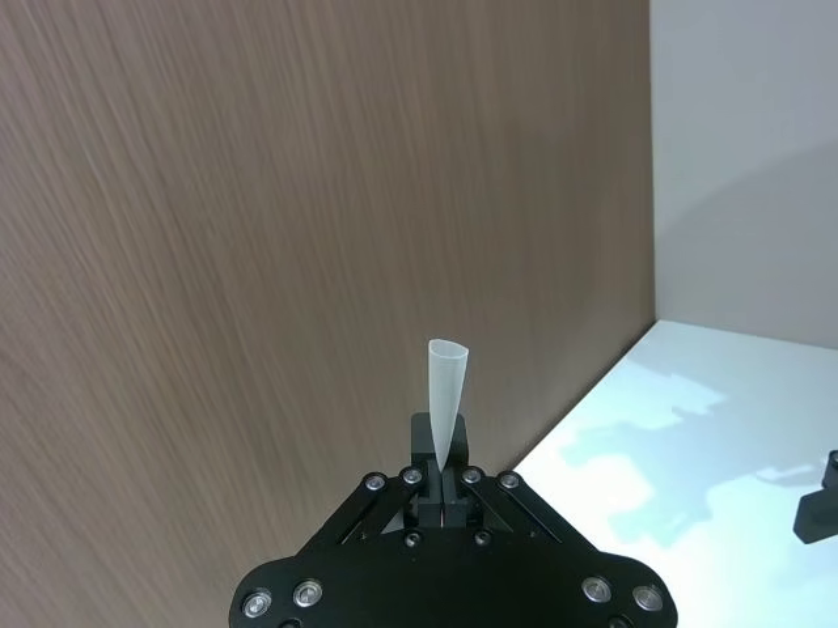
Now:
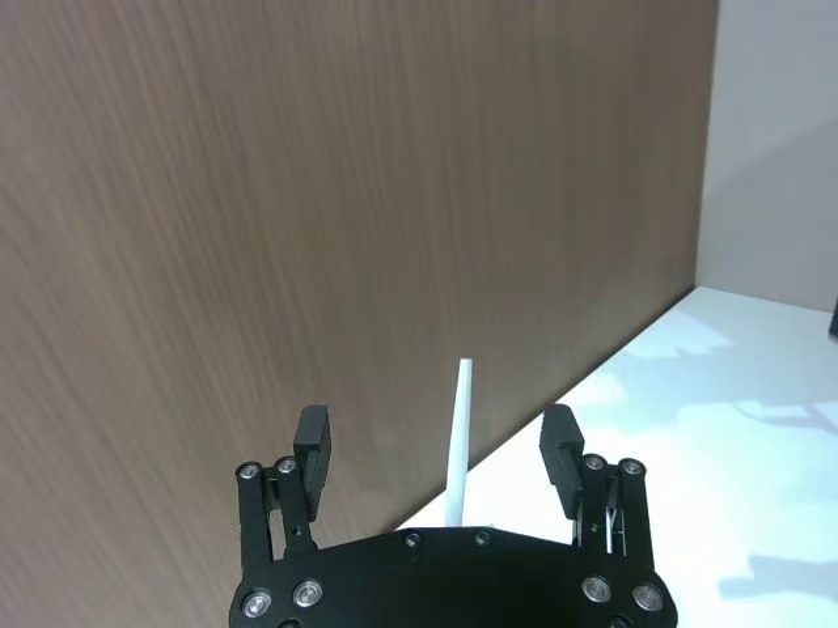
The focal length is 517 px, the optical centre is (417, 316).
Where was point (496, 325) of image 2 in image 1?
[467, 388]
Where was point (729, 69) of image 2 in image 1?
[666, 126]
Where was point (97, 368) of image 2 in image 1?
[87, 492]
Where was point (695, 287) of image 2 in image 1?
[656, 321]
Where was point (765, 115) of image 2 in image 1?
[702, 166]
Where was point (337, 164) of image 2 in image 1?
[304, 269]
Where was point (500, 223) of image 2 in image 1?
[463, 295]
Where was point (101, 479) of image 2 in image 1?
[94, 596]
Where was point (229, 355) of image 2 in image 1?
[213, 459]
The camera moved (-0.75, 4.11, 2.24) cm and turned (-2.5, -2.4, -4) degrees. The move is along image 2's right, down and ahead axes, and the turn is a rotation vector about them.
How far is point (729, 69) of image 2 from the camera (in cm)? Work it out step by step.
Match in image 1: (666, 126)
Lens distortion: small
With the camera's turn undone = (666, 126) rotated by (2.5, 2.4, 4) degrees = (712, 115)
Parallax in y = 115 - 69 = 46 px
Pixels from centre = 115 - 316 = -201 px
Depth = (focal length * move down - pixels from centre * move ahead) / parallax = (517 * 4.11 - (-201) * 2.24) / 46 = (2124.87 - (-450.24)) / 46 = 2575.11 / 46 = 56.0 cm
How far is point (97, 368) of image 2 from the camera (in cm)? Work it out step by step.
Match in image 1: (87, 492)
Lens distortion: small
With the camera's turn undone = (87, 492) rotated by (2.5, 2.4, 4) degrees = (110, 441)
Parallax in y = 441 - 368 = 73 px
Pixels from centre = 441 - 316 = 125 px
Depth = (focal length * move down - pixels from centre * move ahead) / parallax = (517 * 4.11 - 125 * 2.24) / 73 = (2124.87 - 280) / 73 = 1844.87 / 73 = 25.3 cm
